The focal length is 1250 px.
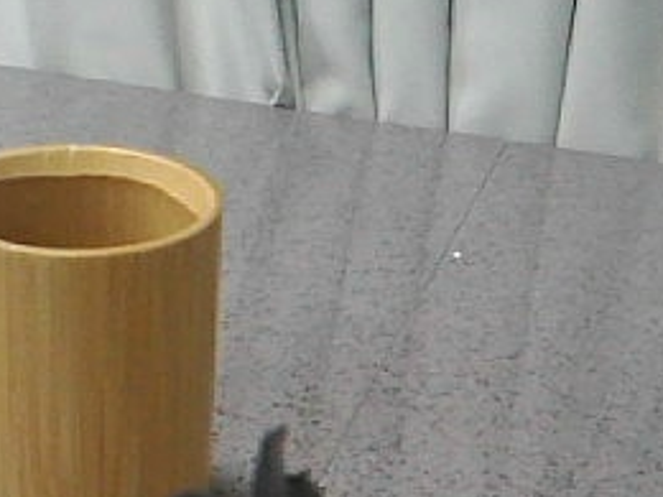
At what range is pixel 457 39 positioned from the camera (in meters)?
0.825

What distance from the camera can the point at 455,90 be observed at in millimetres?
838

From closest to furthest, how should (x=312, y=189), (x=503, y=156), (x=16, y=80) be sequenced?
(x=312, y=189)
(x=503, y=156)
(x=16, y=80)

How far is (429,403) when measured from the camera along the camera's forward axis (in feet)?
1.691

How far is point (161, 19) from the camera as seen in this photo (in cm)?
88.0

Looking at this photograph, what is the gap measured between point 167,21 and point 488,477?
1.678 ft

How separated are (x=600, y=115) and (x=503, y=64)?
6.9cm

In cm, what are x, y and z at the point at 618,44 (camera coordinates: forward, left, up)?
(79.5, -17.6, 12.6)

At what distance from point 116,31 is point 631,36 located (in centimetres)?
35.2

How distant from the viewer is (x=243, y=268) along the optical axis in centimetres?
62.2

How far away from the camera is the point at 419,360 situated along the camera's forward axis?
0.547 metres

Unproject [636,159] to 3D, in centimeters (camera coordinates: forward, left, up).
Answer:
(81.2, -19.1, 5.6)

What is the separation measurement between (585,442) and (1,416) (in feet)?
0.826

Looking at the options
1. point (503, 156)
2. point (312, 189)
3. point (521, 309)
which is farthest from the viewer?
point (503, 156)

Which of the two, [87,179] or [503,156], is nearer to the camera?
[87,179]

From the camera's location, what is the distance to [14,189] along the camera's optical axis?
0.374 m

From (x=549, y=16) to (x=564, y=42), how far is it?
2.0 centimetres

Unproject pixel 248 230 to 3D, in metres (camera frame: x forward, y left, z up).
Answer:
(0.666, 0.044, 0.010)

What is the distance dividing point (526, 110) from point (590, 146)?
0.046m

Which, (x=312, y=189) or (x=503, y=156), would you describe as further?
(x=503, y=156)

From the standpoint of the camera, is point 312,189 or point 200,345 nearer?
point 200,345

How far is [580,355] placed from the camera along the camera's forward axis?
563mm

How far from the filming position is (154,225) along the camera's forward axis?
38.1 centimetres
